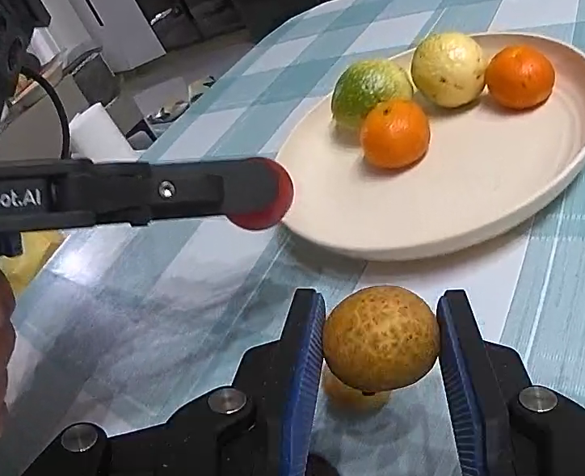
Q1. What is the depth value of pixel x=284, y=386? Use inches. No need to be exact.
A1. Looks like 3 inches.

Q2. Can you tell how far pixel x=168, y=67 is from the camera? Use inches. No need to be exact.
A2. It's 131 inches away.

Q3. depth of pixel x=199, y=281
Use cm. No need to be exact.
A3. Approximately 32 centimeters.

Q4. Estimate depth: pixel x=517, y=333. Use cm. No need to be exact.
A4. 18 centimeters from the camera.

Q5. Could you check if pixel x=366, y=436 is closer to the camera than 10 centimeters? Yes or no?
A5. No

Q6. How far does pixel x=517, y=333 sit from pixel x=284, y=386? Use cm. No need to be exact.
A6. 13 centimeters or so.

